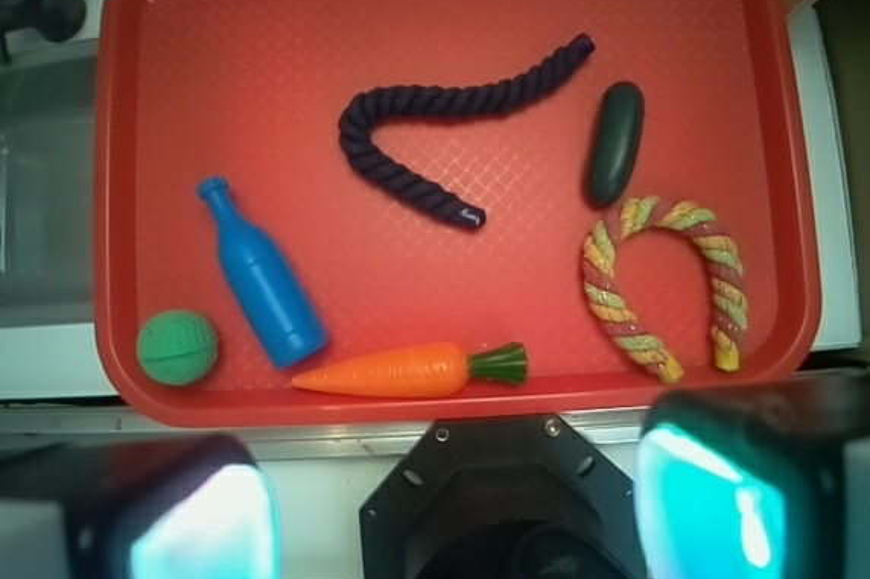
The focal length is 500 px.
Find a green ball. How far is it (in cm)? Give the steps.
Location: (177, 347)
Endpoints: (137, 348), (218, 348)
Size in pixels = 218 - 137 = 81 px
Physical size ~ 4.0 cm
Depth = focal length * physical size / size in pixels = 500 * 4.0 / 81 = 24.7 cm
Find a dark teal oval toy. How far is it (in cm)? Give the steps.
Location: (616, 142)
Endpoints: (601, 209), (629, 83)
Size in pixels = sqrt((629 - 601)**2 + (209 - 83)**2) = 129 px
Physical size ~ 6.7 cm
Depth = focal length * physical size / size in pixels = 500 * 6.7 / 129 = 26.0 cm
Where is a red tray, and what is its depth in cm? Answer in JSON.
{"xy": [457, 8], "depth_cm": 27.4}
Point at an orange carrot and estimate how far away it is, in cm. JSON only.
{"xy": [399, 368], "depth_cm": 24.9}
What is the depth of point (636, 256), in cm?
27.2
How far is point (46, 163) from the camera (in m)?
0.272
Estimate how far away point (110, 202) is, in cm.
25.8
